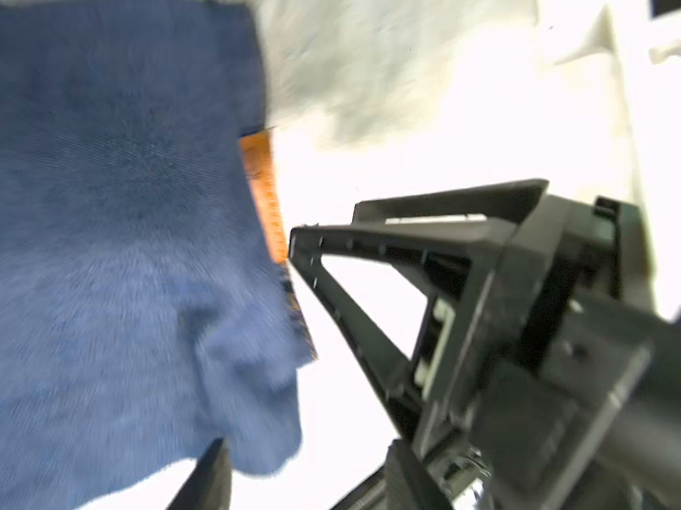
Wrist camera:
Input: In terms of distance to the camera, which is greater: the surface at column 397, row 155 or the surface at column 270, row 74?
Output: That would be the surface at column 397, row 155.
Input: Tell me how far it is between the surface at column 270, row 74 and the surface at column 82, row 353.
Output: It comes to 14.8 centimetres.
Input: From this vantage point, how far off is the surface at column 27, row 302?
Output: Somewhere near 13.1 centimetres.
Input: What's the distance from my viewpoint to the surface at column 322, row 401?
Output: Looks like 27.2 centimetres.
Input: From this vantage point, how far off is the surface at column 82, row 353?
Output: 14.7 centimetres.
